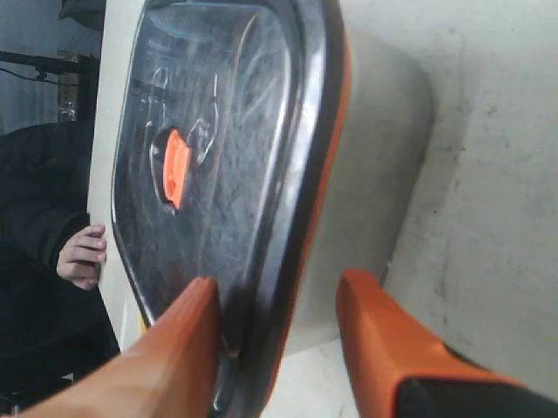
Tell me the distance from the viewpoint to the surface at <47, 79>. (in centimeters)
roughly 160.0 centimeters
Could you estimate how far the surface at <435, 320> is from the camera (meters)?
roughly 0.160 meters
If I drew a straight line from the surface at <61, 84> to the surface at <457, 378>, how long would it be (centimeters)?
roughly 181.2 centimeters
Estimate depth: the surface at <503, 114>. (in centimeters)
roughly 14.6 centimeters
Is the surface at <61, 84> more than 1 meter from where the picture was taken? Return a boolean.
true
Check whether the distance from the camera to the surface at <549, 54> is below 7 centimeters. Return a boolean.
false
